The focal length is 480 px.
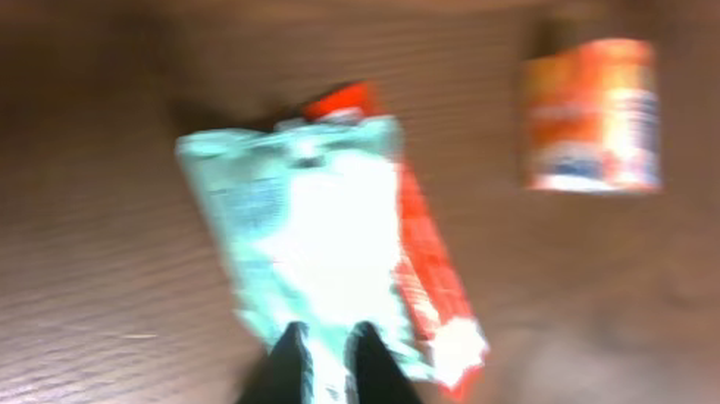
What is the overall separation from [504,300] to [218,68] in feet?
0.64

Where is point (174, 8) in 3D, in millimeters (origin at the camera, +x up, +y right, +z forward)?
(74, -71, 173)

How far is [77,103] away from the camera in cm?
15.7

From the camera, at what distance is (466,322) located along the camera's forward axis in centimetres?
25.6

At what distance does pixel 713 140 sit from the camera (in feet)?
1.32

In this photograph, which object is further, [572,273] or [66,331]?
[572,273]

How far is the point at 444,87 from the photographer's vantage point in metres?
0.25

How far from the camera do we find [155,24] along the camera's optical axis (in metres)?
0.17

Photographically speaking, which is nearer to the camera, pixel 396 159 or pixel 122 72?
pixel 122 72

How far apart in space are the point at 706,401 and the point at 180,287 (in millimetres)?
416

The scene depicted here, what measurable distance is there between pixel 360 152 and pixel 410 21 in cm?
8.0

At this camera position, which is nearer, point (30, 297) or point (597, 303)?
point (30, 297)

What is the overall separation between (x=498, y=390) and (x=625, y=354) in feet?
0.39

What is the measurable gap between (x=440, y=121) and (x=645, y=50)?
0.20 m

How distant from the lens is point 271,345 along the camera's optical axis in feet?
0.64

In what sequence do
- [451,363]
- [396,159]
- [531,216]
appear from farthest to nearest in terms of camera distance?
[531,216] > [451,363] > [396,159]

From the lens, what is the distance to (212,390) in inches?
7.28

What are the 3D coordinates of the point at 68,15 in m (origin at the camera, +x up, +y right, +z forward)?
(0.065, -0.101, 0.154)

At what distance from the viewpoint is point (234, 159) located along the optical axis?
0.594 ft

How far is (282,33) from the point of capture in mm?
198

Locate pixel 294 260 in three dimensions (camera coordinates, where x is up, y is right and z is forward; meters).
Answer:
(-0.023, -0.026, 0.191)

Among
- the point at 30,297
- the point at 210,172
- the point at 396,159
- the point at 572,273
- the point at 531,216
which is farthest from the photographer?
the point at 572,273

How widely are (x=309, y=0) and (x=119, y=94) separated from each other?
0.299ft
